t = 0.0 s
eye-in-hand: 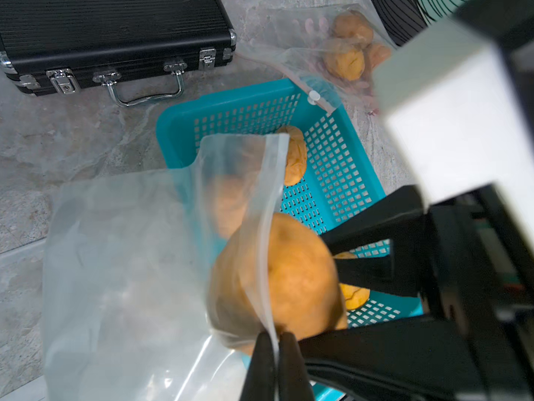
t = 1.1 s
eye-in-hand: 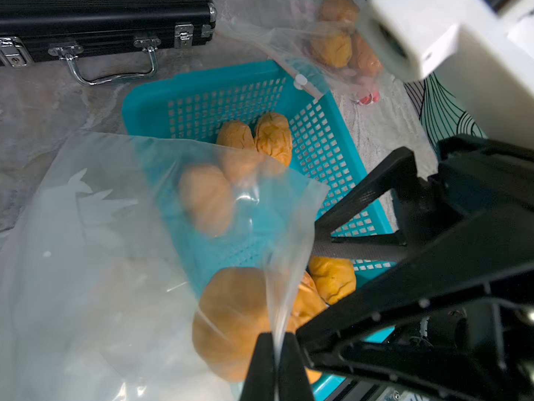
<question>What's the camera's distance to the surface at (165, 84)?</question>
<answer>10.7 inches</answer>
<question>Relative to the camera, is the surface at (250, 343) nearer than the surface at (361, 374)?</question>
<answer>no</answer>
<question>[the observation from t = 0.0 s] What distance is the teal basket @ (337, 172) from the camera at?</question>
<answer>15.9 inches</answer>
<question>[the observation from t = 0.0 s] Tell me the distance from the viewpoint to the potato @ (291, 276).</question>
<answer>3.9 inches</answer>
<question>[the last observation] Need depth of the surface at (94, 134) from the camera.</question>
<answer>12.2 inches</answer>
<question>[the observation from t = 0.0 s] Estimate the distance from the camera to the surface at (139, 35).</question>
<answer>13.8 inches</answer>
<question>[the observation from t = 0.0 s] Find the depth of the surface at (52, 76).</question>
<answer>12.9 inches</answer>
